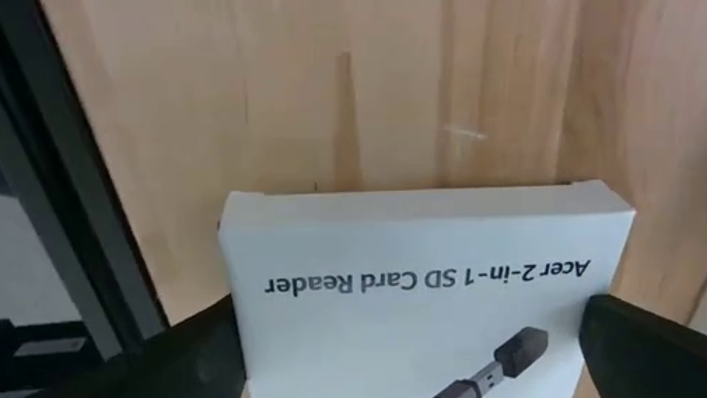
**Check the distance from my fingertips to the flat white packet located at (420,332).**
0.009 m

